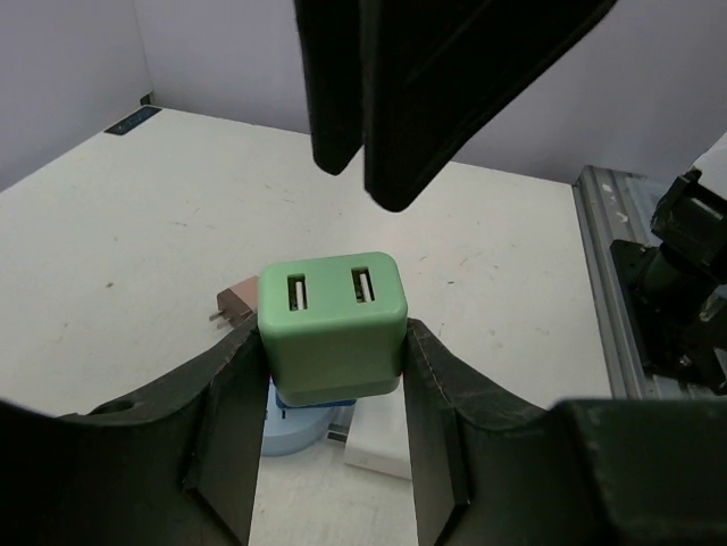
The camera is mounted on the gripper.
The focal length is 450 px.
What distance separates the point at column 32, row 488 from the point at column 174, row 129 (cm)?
73.8 centimeters
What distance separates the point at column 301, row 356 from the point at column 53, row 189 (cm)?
57.6 centimeters
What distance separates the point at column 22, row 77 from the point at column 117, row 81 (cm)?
16.9 centimeters
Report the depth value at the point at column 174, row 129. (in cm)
69.0 centimeters
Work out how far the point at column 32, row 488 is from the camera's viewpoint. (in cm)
4.3 centimeters
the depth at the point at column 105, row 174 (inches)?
23.0 inches
